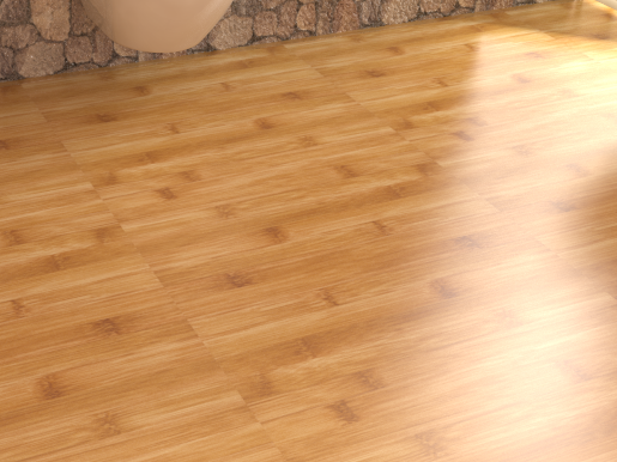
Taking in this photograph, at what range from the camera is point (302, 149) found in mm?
2719

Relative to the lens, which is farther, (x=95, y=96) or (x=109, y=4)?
(x=95, y=96)

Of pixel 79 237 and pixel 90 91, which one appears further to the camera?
pixel 90 91

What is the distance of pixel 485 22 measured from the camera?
11.8 ft

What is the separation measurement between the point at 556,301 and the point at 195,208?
2.65ft

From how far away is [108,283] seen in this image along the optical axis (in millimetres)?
2143

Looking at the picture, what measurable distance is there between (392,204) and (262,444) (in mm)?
888

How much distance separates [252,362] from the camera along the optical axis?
1960mm

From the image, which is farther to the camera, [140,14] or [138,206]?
[140,14]

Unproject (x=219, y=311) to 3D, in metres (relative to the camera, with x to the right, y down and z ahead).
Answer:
(-0.18, 0.16, 2.09)

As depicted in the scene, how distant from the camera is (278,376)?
1930 millimetres

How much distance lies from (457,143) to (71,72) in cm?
110

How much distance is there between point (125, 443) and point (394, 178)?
1117 mm

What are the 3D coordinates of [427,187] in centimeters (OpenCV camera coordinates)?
(28, -10, 259)

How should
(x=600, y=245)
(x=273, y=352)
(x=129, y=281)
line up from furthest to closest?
1. (x=600, y=245)
2. (x=129, y=281)
3. (x=273, y=352)

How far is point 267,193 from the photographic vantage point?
98.8 inches

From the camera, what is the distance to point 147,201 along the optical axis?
2438 millimetres

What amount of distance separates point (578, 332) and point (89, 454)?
0.98 metres

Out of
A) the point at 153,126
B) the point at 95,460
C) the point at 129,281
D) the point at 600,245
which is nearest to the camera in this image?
the point at 95,460

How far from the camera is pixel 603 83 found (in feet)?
10.5

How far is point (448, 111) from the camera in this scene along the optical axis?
2967mm

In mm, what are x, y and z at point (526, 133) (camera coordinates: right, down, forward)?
(567, -255, 2879)

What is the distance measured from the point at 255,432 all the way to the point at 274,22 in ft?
5.80
